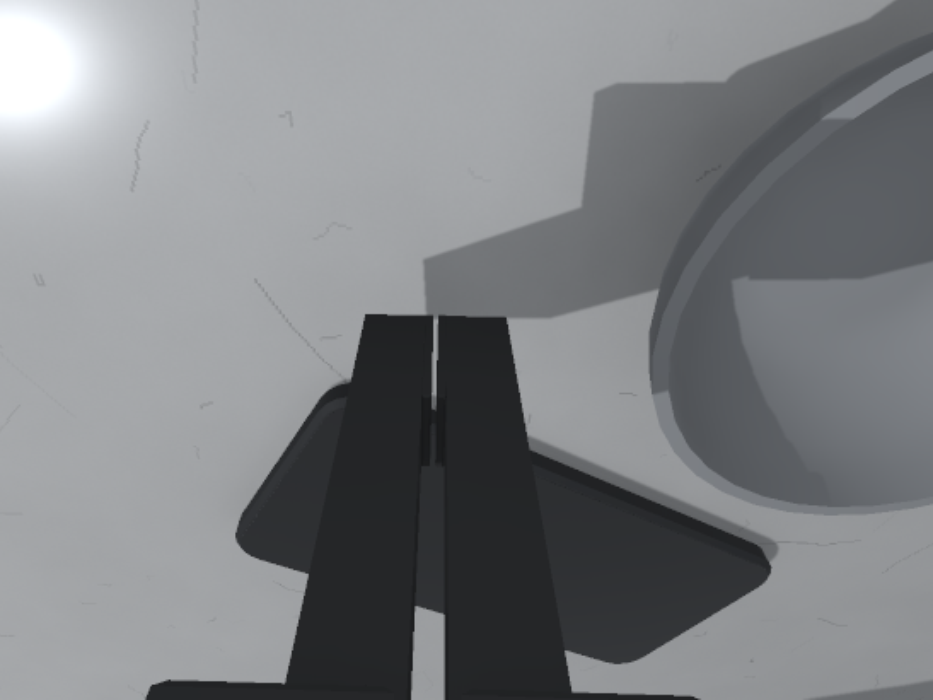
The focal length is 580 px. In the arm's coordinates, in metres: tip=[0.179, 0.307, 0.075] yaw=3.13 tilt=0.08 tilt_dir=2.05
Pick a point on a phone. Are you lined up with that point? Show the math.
Phone: pixel (592, 533)
Where the gripper would land: (433, 301)
Error right in the picture ~ 0.048 m
Error up in the picture ~ -0.078 m
Picture right, in the arm's axes = (cos(yaw), sin(yaw)) = (cos(3.13), sin(3.13)) = (-1.000, 0.012)
Picture up, in the arm's axes = (-sin(yaw), cos(yaw)) = (-0.012, -1.000)
Move = error right * picture right + error up * picture up = 0.048 * (-1.000, 0.012) + (-0.078) * (-0.012, -1.000) = (-0.047, 0.079) m
Target = tip + move = (0.179, 0.307) + (-0.047, 0.079) = (0.132, 0.386) m
Length of the move = sqrt((-0.047)**2 + 0.079**2) = 0.092 m
Lined up (within 0.02 m)? 0.092 >= 0.02, so no
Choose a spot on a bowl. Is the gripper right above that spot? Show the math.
Bowl: pixel (833, 297)
Where the gripper would land: (433, 301)
Error right in the picture ~ 0.090 m
Error up in the picture ~ 0.004 m
Picture right, in the arm's axes = (cos(yaw), sin(yaw)) = (cos(3.13), sin(3.13)) = (-1.000, 0.012)
Picture up, in the arm's axes = (-sin(yaw), cos(yaw)) = (-0.012, -1.000)
Move = error right * picture right + error up * picture up = 0.090 * (-1.000, 0.012) + 0.004 * (-0.012, -1.000) = (-0.090, -0.003) m
Target = tip + move = (0.179, 0.307) + (-0.090, -0.003) = (0.089, 0.304) m
Length of the move = sqrt((-0.090)**2 + (-0.003)**2) = 0.090 m
Lined up (within 0.02 m)? 0.090 >= 0.02, so no
